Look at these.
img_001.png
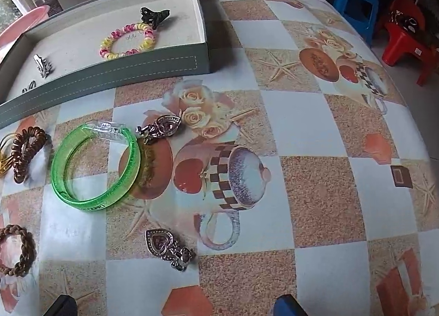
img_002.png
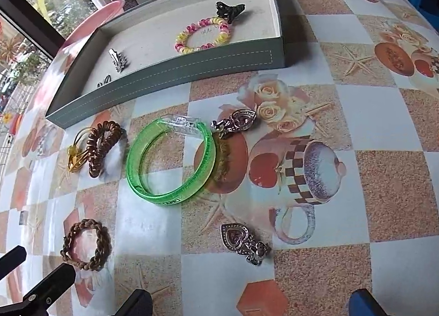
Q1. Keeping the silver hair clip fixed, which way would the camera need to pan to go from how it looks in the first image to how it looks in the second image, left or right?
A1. Left

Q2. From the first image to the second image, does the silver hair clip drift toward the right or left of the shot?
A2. Right

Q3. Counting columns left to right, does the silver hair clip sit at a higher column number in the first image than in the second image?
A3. No

